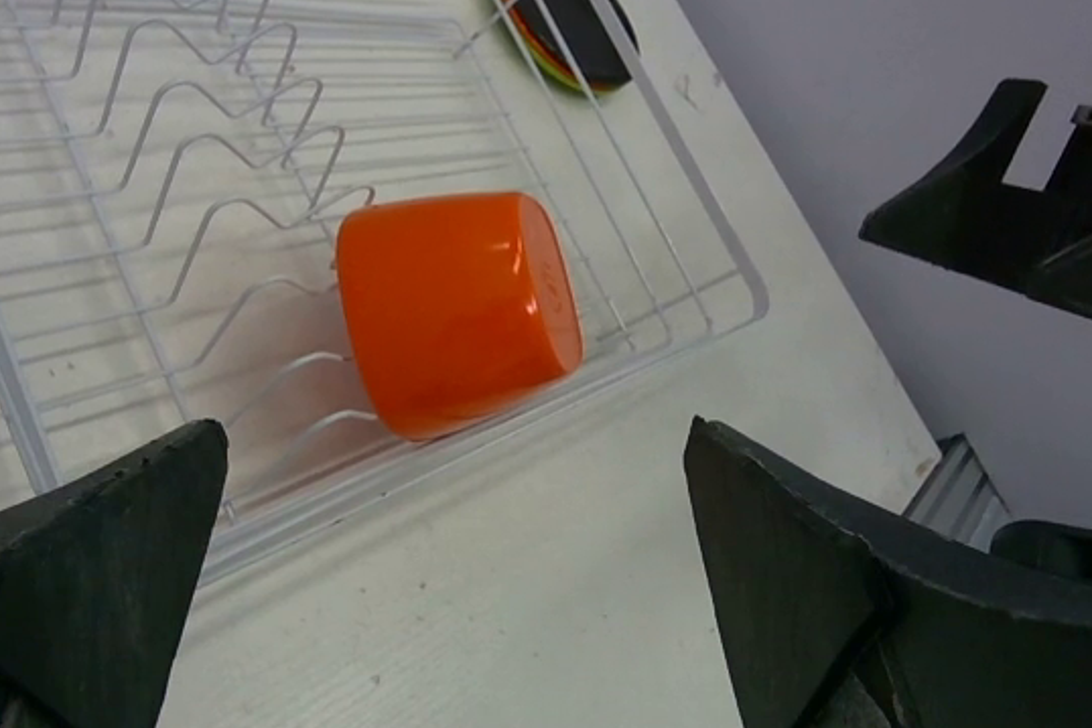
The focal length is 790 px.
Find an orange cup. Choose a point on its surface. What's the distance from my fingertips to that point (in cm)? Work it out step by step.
Where the fingertips would meet: pixel (446, 471), depth ≈ 14.8 cm
Orange cup: pixel (457, 293), depth ≈ 31.9 cm
Forward = object depth - fingertip depth = 31.9 - 14.8 = 17.1 cm
Right of the fingertips ≈ -0.5 cm
Down from the fingertips ≈ -4.4 cm
Total distance = sqrt(forward^2 + right^2 + down^2) = sqrt(17.1^2 + (-0.5)^2 + (-4.4)^2) = 17.7 cm
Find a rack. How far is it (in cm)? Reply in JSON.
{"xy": [104, 45], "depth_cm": 41.1}
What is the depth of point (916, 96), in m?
0.769
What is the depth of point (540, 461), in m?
0.478
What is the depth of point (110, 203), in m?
0.379
